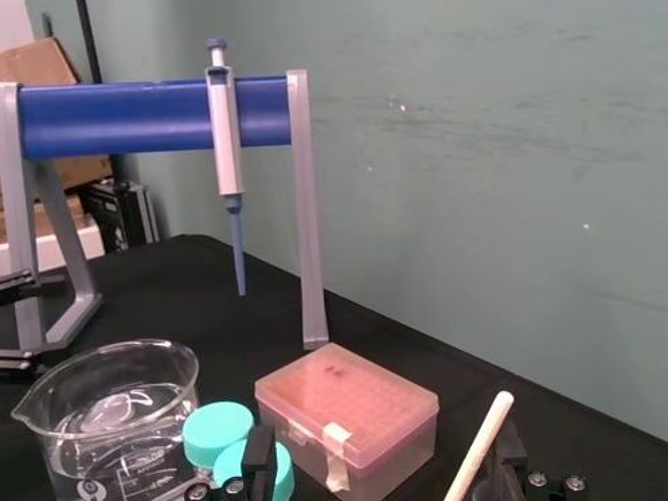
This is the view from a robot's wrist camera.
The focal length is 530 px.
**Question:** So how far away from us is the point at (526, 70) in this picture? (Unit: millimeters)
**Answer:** Approximately 685 mm.

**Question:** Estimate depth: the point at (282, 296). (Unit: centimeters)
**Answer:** Depth: 68.0 cm.

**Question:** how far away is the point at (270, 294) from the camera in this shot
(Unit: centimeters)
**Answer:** Maybe 68.6 cm.

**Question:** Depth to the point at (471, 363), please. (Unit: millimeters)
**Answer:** I'd estimate 512 mm.

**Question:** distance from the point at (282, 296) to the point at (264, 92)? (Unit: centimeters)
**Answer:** Around 26.6 cm.

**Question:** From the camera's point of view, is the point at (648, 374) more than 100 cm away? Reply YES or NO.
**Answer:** NO

